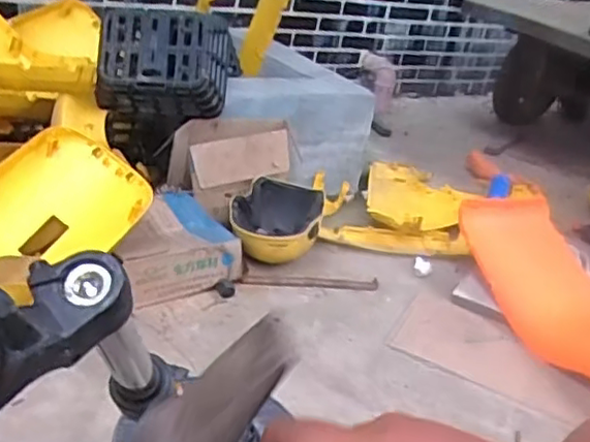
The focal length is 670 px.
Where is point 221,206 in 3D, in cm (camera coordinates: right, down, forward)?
(-18.8, -3.8, 171.5)

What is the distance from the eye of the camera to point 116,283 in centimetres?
34.2

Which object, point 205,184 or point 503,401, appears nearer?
point 503,401

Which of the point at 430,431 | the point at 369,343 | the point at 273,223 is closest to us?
the point at 430,431

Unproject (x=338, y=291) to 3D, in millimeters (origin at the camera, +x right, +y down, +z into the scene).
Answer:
(105, 172, 1637)

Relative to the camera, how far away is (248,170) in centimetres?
174.5

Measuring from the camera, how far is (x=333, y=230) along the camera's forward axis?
1891mm

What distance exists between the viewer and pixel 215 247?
1477 millimetres

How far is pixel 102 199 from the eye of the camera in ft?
4.78

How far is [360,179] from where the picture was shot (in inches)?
97.76

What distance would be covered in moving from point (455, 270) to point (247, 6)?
125.7 centimetres

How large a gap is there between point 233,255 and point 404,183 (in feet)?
3.38

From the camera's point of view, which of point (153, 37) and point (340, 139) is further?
point (340, 139)

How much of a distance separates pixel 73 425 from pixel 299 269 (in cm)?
72.5

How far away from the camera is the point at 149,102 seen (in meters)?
1.68

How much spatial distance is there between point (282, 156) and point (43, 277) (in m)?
1.46

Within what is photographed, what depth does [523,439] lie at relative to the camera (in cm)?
127.4

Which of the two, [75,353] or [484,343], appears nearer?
[75,353]

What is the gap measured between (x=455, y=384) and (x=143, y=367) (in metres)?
1.01

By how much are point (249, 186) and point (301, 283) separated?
0.976 feet

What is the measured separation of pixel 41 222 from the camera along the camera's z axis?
1.44m

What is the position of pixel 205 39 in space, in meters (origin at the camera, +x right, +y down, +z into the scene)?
(-0.220, -0.444, 1.641)

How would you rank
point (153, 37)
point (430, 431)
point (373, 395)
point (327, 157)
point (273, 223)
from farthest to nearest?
point (327, 157), point (273, 223), point (153, 37), point (373, 395), point (430, 431)
